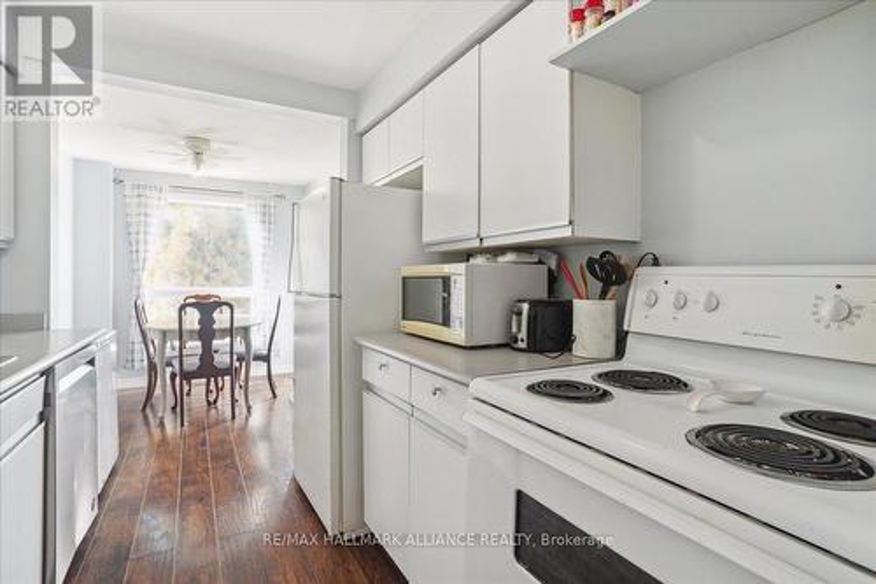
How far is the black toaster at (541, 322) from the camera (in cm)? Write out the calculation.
Edge pixels: (509, 326), (572, 326)
Real span ≈ 21.4 cm
Span in the image = 572 − 509 = 63 px
Focal length ≈ 450 px
Depth = focal length × real span ÷ span in the image = 450 × 21.4 ÷ 63 = 152.9 cm
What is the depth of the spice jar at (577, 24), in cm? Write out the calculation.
Edge pixels: (577, 7), (576, 39)
Real span ≈ 8.8 cm
Span in the image = √((577 − 576)² + (39 − 7)²) = 32 px
Depth = focal length × real span ÷ span in the image = 450 × 8.8 ÷ 32 = 123.8 cm
